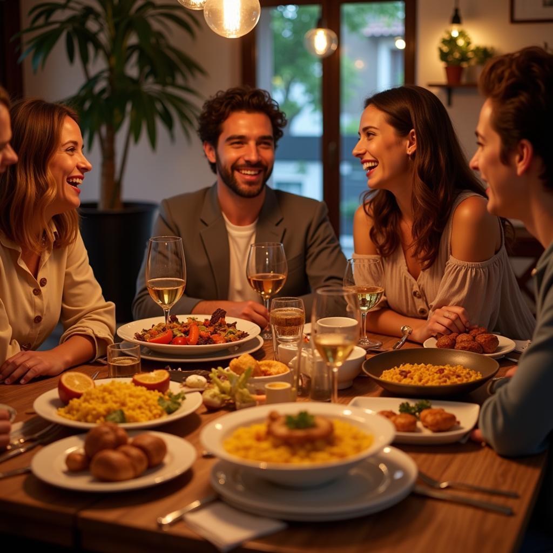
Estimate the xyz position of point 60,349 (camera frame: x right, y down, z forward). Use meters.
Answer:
(-0.58, 0.20, 2.01)

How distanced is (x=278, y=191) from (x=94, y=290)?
110cm

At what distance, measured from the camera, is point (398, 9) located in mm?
5934

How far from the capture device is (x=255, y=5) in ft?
7.21

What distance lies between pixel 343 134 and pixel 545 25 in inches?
67.7

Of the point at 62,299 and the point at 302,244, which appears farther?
the point at 302,244

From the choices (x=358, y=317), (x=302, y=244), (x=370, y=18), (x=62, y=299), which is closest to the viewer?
(x=358, y=317)

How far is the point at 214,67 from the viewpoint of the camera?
6.07 meters

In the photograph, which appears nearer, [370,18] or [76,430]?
[76,430]

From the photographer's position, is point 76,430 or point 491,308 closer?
point 76,430

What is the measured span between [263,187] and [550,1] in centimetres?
344

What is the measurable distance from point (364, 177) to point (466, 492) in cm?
506

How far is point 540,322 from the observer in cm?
135

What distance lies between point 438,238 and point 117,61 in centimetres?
329

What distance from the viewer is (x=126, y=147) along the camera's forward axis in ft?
16.7

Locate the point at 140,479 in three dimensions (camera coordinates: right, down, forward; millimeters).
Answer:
(-224, 334, 1231)

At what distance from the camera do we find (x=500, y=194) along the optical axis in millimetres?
1557

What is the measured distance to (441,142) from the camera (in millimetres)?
2490

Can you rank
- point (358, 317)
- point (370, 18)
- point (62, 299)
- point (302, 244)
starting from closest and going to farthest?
point (358, 317), point (62, 299), point (302, 244), point (370, 18)

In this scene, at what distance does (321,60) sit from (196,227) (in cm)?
356

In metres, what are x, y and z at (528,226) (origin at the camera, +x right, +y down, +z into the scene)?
(0.53, -0.11, 1.58)

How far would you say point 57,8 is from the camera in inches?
194

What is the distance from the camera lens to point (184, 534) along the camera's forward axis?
1.11 metres
